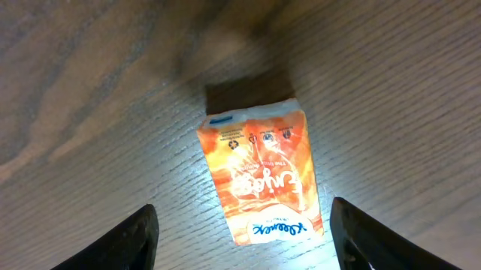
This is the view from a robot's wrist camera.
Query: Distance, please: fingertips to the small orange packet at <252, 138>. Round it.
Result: 4 cm, roughly.
